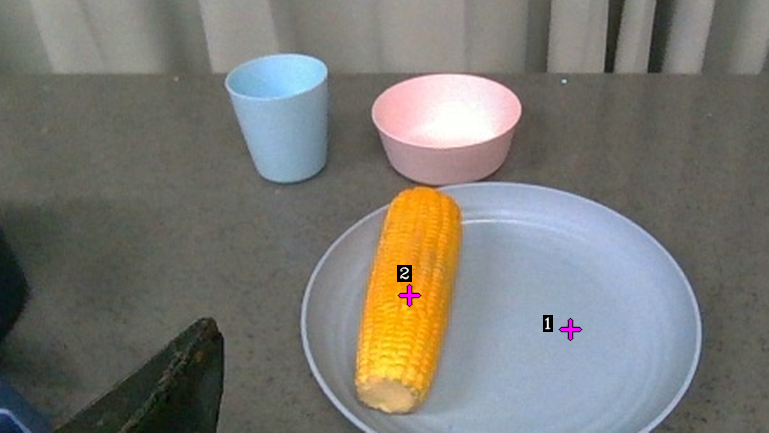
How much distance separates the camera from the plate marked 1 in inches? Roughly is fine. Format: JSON {"value_in": 16}
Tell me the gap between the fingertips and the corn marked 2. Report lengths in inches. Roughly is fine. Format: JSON {"value_in": 11}
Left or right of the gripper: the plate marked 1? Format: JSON {"value": "right"}
